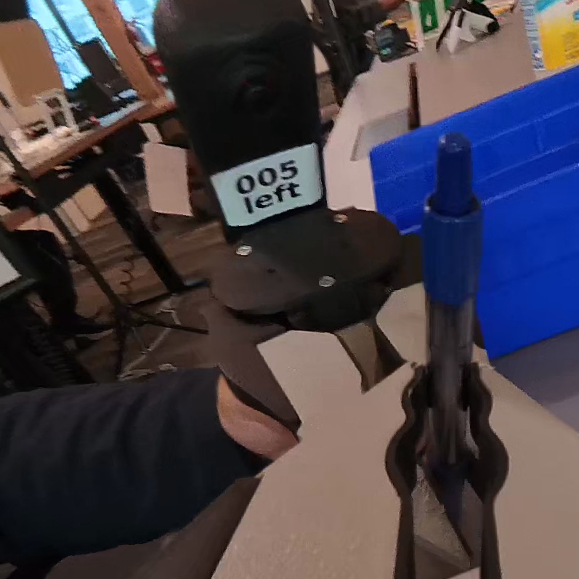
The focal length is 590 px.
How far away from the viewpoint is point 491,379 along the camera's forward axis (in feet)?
0.377

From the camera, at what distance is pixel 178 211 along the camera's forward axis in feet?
14.304

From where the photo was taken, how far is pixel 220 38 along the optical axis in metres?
0.198

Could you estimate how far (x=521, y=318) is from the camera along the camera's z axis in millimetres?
338

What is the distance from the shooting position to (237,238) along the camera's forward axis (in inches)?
10.33

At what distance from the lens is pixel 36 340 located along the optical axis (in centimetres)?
218.5

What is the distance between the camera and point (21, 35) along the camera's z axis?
8.260ft

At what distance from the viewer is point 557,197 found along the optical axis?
29.8 cm
